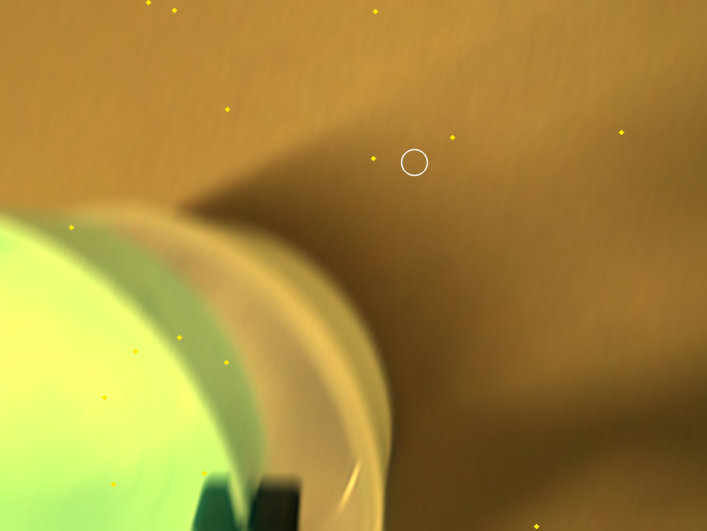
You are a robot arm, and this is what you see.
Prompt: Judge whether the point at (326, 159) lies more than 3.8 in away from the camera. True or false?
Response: True

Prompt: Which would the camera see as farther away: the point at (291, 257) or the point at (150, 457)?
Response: The point at (291, 257)

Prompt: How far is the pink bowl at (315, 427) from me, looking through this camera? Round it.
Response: 9 in

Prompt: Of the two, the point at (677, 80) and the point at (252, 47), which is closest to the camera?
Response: The point at (677, 80)

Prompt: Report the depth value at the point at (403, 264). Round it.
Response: 9 in

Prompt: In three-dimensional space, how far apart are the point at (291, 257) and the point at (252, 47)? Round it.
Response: 2 in

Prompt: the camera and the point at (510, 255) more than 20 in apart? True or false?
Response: False

